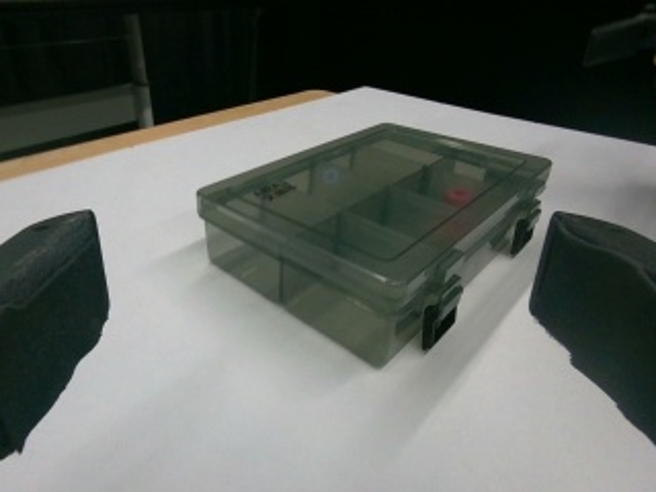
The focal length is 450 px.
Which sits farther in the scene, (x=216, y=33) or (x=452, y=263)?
(x=216, y=33)

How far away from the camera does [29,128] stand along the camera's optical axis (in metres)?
1.496

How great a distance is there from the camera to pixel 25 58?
174.7cm

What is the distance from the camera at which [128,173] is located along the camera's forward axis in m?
0.368

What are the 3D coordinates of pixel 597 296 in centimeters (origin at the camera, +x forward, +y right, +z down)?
(7.9, 4.5, 0.8)

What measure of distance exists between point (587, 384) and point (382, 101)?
498mm

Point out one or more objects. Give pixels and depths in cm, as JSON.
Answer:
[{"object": "compartment box", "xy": [370, 234], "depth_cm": 22.8}]

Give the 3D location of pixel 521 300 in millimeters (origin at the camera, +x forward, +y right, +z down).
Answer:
(262, 109, 31)

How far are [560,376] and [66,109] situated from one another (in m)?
1.824

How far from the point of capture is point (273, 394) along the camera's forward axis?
0.623 ft

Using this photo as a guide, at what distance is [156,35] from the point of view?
2085 millimetres

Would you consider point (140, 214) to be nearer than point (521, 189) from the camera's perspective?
No

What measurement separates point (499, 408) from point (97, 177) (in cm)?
33.8

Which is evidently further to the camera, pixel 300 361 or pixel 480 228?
pixel 480 228

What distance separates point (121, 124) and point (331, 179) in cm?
176.9

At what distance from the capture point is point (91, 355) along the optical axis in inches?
7.79

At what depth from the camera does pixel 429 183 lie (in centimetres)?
31.5

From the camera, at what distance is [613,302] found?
7.6 cm
